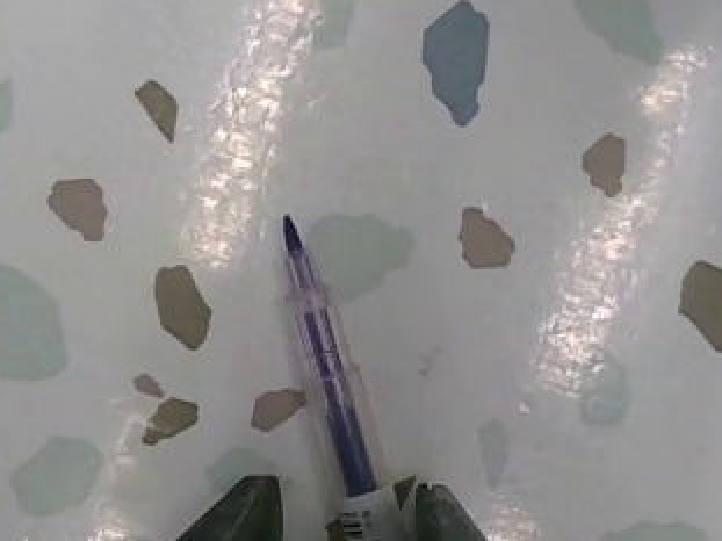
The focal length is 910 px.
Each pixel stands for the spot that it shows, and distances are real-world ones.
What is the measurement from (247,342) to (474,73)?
2.31 inches

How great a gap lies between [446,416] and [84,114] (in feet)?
0.254

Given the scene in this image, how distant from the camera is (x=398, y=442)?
15.2cm

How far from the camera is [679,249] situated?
0.154 m

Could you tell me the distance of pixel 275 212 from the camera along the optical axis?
0.498 ft

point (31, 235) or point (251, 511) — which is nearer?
point (251, 511)

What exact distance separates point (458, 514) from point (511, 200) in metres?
0.056

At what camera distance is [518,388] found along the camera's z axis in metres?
0.152

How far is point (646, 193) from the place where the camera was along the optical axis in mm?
154

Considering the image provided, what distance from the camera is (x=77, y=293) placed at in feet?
0.494

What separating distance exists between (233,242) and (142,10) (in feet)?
0.132

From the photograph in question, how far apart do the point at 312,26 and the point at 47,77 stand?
44mm

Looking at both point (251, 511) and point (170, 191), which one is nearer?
point (251, 511)

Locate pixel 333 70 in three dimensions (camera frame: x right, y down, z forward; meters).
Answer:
(-0.005, -0.033, 0.153)

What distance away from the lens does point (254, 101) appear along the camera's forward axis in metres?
0.152

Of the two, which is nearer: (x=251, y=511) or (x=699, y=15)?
(x=251, y=511)

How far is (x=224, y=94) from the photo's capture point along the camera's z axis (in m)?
0.152

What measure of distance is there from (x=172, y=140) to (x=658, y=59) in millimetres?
82

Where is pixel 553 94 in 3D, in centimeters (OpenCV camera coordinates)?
(3.2, -2.9, 15.4)

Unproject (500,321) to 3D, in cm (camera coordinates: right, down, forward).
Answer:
(2.4, 0.9, 15.3)

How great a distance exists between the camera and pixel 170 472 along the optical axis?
150 millimetres
